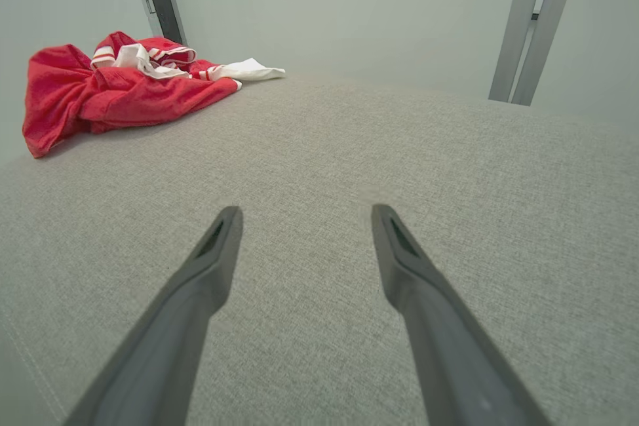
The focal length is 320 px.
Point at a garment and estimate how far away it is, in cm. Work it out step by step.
Location: (145, 82)
Edges: (136, 40), (159, 123)
Span in the image = √((159 - 136)² + (123 - 40)²) = 86 px
Actual span ≈ 9.5 cm
Distance = focal length · actual span / span in the image = 320 · 9.5 / 86 = 35.3 cm
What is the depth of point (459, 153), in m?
0.278
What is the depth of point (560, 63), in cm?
55.1
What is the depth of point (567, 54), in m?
0.538
